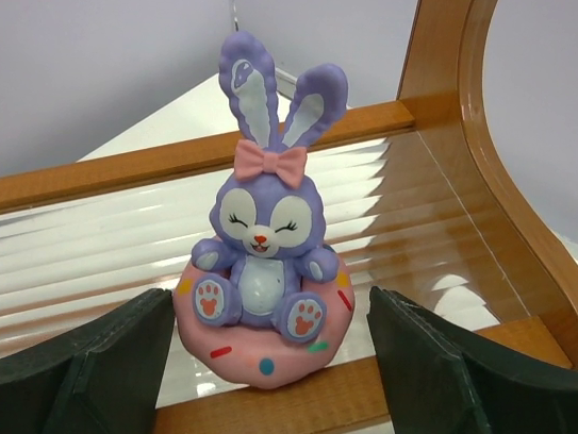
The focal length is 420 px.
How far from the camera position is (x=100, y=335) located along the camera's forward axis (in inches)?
3.91

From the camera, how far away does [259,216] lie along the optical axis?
0.127m

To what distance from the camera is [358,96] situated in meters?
0.485

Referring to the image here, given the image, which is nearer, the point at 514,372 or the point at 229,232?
the point at 514,372

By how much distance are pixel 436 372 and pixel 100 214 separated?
0.158 meters

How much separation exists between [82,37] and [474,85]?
389mm

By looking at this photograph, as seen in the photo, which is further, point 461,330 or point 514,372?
point 461,330

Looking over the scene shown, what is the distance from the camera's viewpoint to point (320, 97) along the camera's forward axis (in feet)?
0.395

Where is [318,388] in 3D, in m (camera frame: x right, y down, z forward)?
(0.010, 0.056, 0.136)

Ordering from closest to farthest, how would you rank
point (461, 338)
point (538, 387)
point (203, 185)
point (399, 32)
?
1. point (538, 387)
2. point (461, 338)
3. point (203, 185)
4. point (399, 32)

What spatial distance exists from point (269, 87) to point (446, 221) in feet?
0.352

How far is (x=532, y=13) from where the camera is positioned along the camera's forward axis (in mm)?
314

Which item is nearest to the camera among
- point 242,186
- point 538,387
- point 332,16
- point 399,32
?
point 538,387

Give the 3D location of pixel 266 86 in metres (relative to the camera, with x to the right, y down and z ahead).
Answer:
(-0.007, -0.038, 0.124)

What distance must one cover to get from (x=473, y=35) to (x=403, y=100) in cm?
5.8

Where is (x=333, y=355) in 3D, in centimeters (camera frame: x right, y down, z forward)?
(1.4, 4.5, 13.5)

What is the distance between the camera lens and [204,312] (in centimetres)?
13.0

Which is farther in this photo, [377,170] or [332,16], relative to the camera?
[332,16]

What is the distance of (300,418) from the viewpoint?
130 millimetres

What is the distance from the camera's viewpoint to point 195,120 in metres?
0.467

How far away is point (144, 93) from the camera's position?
0.497 m

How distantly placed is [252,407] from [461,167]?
5.03 inches

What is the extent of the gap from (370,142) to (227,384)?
0.137 metres
